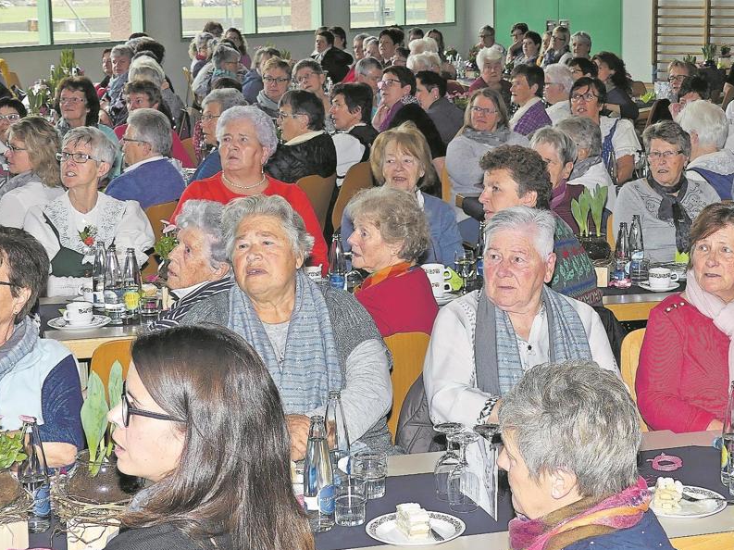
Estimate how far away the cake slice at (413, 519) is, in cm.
275.0
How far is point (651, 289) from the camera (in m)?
5.541
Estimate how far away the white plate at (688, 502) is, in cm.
289.6
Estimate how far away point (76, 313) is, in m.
4.762
